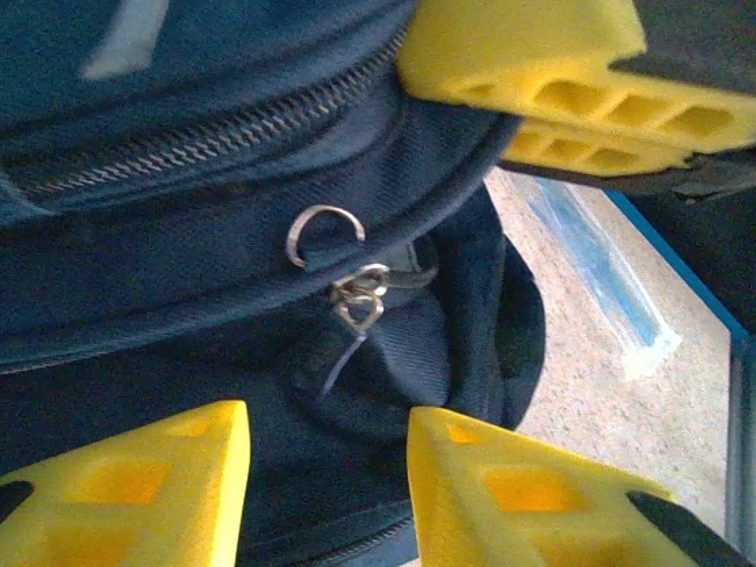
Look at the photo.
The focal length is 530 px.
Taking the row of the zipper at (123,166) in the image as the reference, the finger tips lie below it.
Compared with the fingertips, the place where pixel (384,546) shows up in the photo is lower.
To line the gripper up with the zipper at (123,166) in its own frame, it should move 1.2 in to the left and 1.9 in up.
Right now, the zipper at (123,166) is 2.2 in from the gripper tips.
